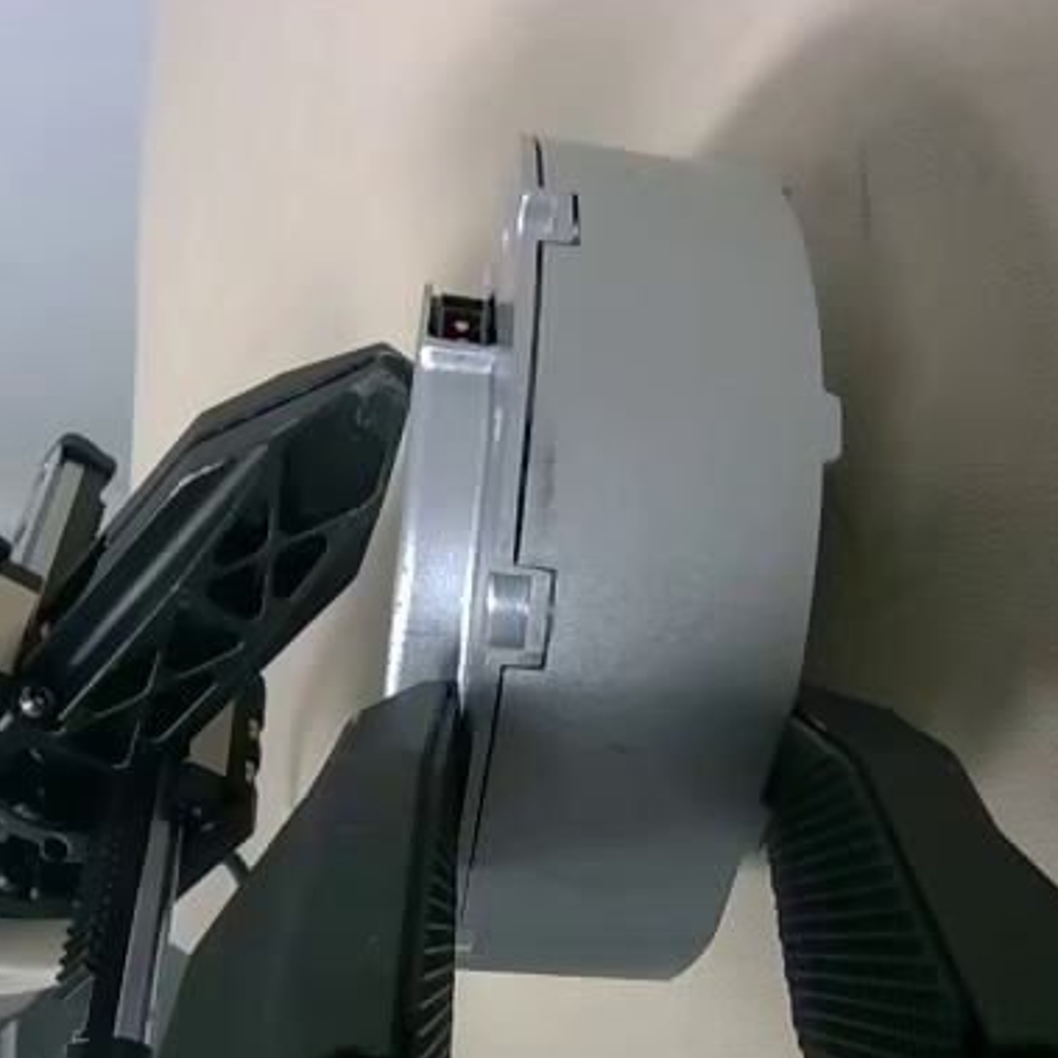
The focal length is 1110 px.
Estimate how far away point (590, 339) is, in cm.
8.6
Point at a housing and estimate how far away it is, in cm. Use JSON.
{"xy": [674, 487], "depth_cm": 8.3}
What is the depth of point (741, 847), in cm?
9.0
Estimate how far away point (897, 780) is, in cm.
7.3
